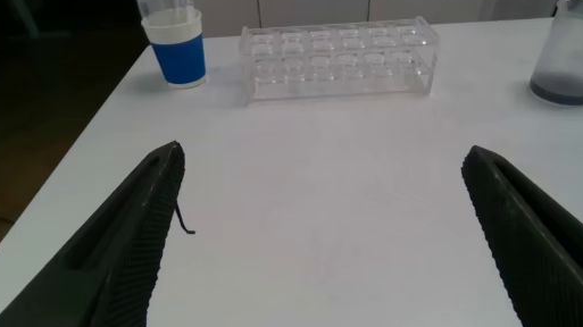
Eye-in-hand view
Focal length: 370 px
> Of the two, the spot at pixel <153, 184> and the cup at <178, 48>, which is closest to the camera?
the spot at pixel <153, 184>
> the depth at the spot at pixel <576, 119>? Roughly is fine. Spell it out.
sixteen inches
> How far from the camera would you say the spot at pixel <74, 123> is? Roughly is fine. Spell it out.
seventy-five inches
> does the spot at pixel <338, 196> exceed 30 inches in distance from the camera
nope
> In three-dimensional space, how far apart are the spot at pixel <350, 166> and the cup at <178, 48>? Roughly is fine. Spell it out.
eleven inches
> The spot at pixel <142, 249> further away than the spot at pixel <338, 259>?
nope
